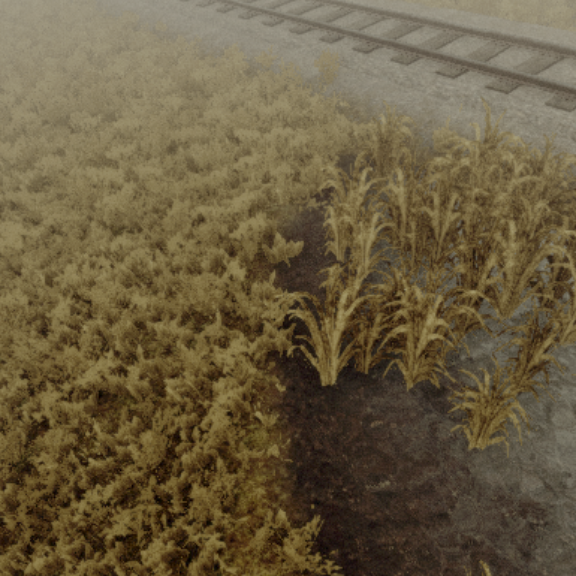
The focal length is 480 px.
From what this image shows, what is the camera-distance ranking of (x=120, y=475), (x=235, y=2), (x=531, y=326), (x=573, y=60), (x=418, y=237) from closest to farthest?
(x=531, y=326)
(x=120, y=475)
(x=418, y=237)
(x=573, y=60)
(x=235, y=2)

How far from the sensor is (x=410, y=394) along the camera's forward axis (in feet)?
19.3

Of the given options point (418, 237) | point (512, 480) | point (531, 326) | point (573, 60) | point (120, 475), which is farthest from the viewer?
point (573, 60)

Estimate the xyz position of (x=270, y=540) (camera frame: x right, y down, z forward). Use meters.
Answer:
(-0.18, 2.54, 4.87)

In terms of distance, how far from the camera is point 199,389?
619 centimetres

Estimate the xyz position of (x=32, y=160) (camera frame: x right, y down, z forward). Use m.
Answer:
(-5.52, -2.75, 10.17)

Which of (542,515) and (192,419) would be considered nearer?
(542,515)

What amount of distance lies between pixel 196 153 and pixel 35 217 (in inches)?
134

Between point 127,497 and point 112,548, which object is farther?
point 127,497

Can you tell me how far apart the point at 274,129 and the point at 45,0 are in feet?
51.1

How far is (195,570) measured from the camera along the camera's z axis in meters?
4.34

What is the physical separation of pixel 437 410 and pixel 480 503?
1.07 m

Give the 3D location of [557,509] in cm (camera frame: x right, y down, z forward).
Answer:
(267, 219, 485)

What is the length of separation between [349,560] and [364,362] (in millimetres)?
2160

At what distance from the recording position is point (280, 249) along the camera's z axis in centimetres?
755

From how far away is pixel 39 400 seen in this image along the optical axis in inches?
243

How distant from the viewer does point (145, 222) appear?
857cm

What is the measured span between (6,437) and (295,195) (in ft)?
19.1

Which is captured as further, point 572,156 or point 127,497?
point 572,156

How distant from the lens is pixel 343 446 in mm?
5485

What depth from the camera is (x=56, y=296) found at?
719 cm

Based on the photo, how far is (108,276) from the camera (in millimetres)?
7522

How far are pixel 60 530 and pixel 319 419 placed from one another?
2993 mm
